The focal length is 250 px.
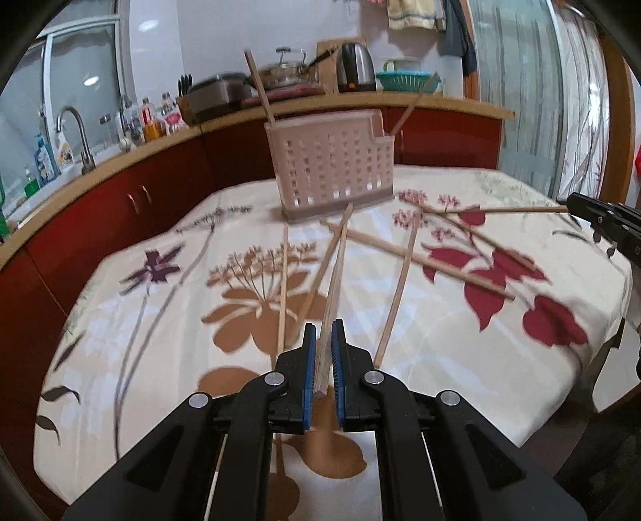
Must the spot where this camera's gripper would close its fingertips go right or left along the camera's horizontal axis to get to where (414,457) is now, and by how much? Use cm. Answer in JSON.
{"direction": "right", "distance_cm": 2.2}

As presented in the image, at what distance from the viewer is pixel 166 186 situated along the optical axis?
698 millimetres

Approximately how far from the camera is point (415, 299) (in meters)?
0.22

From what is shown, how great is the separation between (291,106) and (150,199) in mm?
554

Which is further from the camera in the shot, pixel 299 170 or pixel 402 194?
pixel 402 194

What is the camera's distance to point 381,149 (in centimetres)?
32.9

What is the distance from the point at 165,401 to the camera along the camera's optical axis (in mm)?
154

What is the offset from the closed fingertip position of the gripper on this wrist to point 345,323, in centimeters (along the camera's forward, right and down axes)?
(7.7, 2.0, 1.2)

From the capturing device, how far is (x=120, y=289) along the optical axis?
284 millimetres

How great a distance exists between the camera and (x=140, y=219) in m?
0.61

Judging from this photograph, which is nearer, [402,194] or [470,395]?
[470,395]

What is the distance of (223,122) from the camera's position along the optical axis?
2.489ft

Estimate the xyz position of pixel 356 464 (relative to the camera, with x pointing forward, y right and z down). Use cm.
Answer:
(11.5, 2.1, 12.0)

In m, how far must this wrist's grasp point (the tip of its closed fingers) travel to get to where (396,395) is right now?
0.07

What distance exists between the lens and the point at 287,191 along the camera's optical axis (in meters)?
0.33

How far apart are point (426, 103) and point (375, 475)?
0.80 meters

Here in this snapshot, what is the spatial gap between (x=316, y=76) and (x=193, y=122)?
2.121 feet

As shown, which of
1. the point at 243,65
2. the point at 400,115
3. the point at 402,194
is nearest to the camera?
the point at 402,194

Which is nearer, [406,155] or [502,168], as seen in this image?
[406,155]

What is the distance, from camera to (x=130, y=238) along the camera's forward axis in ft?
1.91

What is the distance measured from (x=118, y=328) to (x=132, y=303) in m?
0.04

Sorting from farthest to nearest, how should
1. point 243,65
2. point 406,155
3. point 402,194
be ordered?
point 243,65 → point 406,155 → point 402,194

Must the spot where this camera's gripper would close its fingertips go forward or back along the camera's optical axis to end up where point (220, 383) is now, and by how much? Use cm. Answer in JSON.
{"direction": "forward", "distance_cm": 3.9}

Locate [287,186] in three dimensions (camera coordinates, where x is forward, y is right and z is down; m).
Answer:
(0.320, -0.047, -0.112)

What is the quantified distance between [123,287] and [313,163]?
13.37 inches

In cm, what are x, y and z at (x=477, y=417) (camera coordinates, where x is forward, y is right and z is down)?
(5.2, 4.6, 4.4)

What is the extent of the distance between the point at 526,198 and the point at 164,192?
104.4cm
